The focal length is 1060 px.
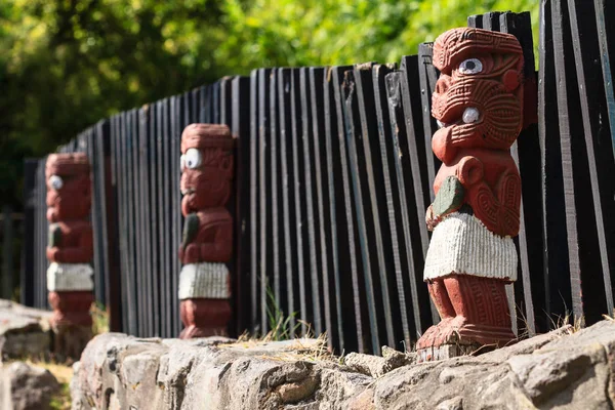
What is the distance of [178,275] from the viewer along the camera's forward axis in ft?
27.1

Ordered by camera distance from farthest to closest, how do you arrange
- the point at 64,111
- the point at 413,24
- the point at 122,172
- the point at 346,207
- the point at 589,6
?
the point at 64,111 → the point at 413,24 → the point at 122,172 → the point at 346,207 → the point at 589,6

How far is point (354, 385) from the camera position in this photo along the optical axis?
3943 mm

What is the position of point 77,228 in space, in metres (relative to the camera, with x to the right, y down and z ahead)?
(-2.11, 0.21, 9.73)

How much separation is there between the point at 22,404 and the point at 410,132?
13.0 feet

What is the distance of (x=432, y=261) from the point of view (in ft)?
14.2

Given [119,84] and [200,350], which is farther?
[119,84]

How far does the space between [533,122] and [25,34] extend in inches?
572

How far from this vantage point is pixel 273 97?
6938 millimetres

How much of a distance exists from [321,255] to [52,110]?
39.7ft

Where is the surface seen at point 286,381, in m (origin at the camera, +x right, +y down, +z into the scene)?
(-0.08, 0.69, 4.16)

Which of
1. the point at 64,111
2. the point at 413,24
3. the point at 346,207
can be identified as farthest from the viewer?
the point at 64,111

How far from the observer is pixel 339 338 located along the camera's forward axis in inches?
238

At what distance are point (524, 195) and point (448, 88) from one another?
630 millimetres

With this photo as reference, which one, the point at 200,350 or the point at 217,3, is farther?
the point at 217,3

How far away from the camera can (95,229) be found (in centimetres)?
1082

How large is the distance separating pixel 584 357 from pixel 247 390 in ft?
5.34

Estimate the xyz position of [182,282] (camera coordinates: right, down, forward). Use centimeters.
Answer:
(-84, 52, 717)

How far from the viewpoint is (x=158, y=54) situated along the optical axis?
712 inches

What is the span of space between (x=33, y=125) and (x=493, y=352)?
47.6 feet

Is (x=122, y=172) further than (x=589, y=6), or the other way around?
(x=122, y=172)

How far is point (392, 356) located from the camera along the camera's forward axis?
4.32m

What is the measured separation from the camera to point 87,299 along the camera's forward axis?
9703 mm
